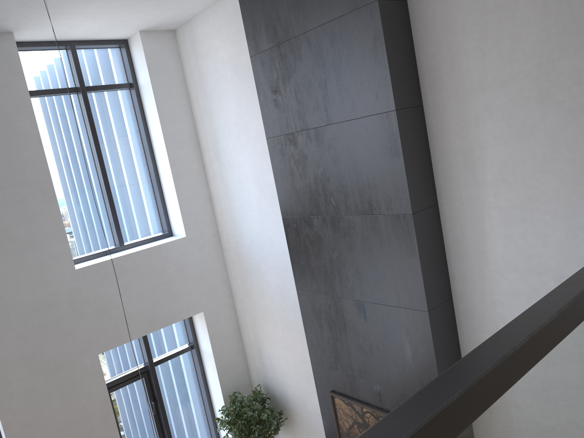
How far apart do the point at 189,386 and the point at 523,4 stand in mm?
5656

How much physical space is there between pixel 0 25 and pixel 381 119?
363cm

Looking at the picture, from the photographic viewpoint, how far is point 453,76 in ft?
11.3

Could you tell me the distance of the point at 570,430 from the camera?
87 centimetres

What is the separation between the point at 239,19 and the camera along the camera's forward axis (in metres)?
5.01

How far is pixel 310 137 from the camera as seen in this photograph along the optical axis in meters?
4.18

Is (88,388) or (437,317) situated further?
(88,388)

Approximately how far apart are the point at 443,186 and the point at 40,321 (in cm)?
404

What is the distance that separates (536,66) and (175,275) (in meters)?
4.37

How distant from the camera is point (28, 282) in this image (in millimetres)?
4963

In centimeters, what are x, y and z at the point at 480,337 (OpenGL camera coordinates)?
(141, -89, -378)

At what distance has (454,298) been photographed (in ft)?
12.7

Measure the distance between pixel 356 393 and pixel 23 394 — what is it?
322cm

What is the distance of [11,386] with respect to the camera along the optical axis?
4.86 metres

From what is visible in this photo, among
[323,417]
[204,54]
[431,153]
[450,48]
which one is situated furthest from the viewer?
[204,54]

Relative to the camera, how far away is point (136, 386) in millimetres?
6118

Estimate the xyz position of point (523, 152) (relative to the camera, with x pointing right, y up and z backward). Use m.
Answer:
(1.47, 0.42, -3.20)

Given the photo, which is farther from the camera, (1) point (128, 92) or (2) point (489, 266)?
(1) point (128, 92)

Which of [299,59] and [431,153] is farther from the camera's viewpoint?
[299,59]

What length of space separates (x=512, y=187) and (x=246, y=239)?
328 centimetres

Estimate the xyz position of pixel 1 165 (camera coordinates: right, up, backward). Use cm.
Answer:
(-277, 51, -483)

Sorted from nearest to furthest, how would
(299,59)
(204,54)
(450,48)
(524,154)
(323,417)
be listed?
(524,154) < (450,48) < (299,59) < (323,417) < (204,54)

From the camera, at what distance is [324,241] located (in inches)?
172
